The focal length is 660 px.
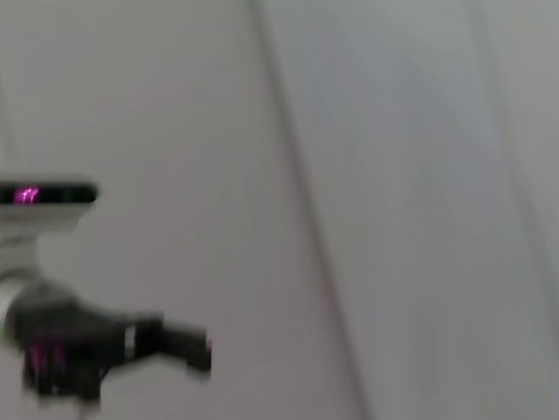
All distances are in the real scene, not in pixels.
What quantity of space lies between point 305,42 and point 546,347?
0.52 meters

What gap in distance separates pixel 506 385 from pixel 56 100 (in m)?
0.61

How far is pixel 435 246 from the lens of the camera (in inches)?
28.95

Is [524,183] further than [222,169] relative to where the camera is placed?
No

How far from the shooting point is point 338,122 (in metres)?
0.88

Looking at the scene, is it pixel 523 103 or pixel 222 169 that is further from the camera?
pixel 222 169

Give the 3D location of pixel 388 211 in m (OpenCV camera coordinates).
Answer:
(0.135, 0.002, 0.809)

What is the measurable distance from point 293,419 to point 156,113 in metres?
0.45

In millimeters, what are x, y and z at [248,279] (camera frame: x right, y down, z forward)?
(-42, 94, 895)

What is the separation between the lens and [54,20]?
830 millimetres

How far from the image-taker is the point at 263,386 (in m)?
0.89

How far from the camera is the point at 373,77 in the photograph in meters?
0.79

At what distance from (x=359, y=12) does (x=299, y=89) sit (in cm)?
17.1

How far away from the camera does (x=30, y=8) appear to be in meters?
0.82

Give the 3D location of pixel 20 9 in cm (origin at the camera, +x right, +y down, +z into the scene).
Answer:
(-30.8, -23.9, 81.6)

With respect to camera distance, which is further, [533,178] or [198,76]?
[198,76]

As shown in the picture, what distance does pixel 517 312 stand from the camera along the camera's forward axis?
2.090ft

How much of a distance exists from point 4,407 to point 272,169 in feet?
1.45

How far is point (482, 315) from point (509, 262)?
0.251 ft

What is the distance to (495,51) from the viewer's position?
0.60m

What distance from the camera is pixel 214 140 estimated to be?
0.90 m
